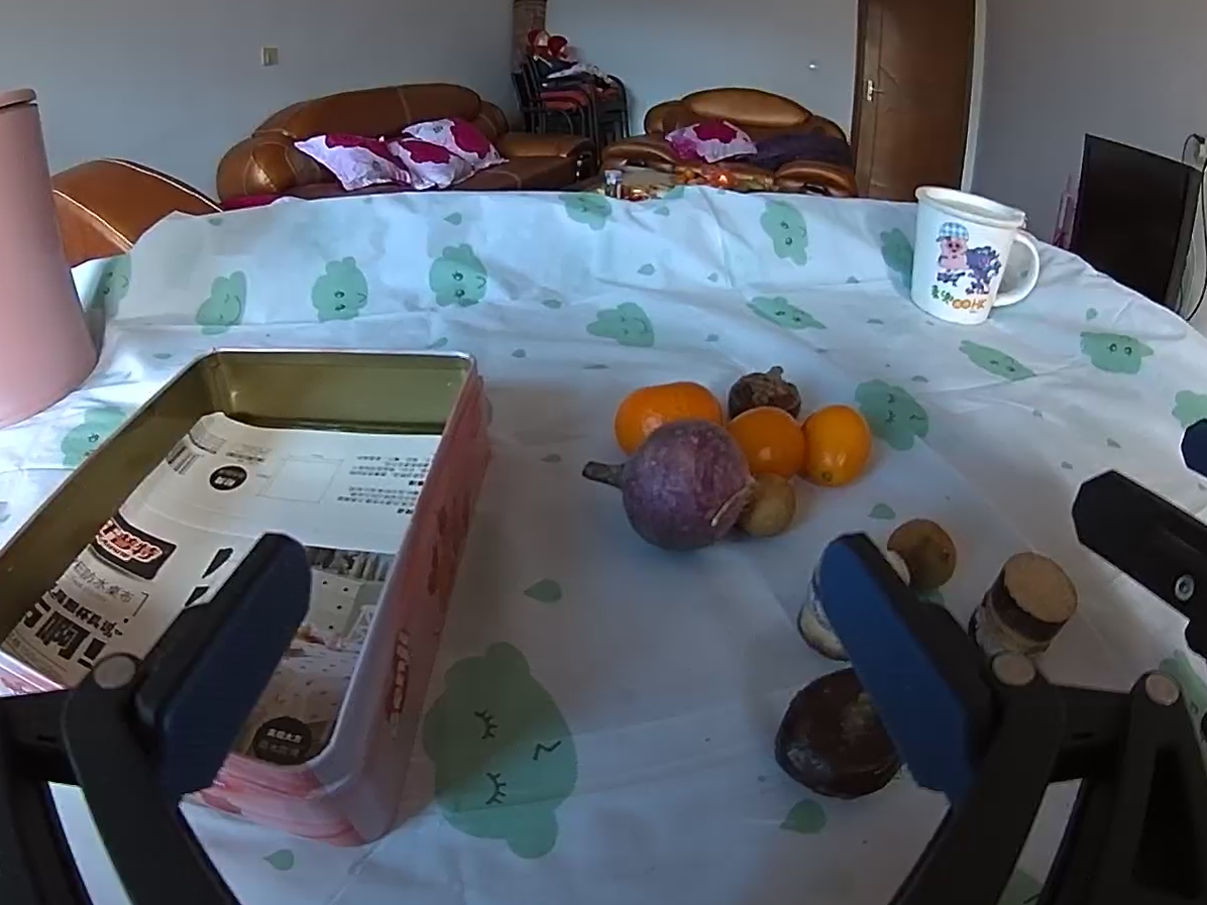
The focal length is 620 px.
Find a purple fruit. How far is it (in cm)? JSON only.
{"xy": [683, 485], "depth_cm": 20.4}
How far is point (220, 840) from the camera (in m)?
0.112
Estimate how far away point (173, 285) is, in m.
0.423
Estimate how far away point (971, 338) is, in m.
0.409
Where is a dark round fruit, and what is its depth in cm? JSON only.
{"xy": [835, 746], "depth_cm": 12.3}
